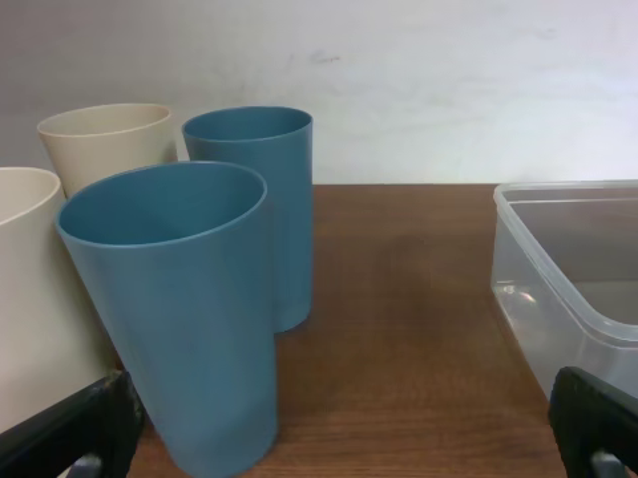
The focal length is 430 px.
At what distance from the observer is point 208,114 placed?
0.33m

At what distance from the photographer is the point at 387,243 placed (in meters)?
0.48

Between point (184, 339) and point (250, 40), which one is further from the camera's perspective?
point (250, 40)

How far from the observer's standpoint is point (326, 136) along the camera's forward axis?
0.60 meters

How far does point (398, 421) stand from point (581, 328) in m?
0.13

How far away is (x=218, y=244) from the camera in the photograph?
17.6 cm

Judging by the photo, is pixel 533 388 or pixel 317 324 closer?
pixel 533 388

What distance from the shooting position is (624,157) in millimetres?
585

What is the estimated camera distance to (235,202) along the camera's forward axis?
0.777ft

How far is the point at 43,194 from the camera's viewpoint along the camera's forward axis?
25.8 cm

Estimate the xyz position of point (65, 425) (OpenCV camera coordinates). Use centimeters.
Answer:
(-4.2, 3.1, 7.4)

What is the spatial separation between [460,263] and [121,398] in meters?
0.39

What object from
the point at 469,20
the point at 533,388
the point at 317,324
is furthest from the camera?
the point at 469,20

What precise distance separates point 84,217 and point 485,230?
42.0 cm

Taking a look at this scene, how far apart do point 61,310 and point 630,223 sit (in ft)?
1.44

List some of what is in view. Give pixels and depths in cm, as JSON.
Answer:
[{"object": "container", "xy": [561, 319], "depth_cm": 25.0}]

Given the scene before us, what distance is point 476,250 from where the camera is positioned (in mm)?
459

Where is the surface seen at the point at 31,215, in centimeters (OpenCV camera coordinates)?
(-13.5, -1.1, 21.2)
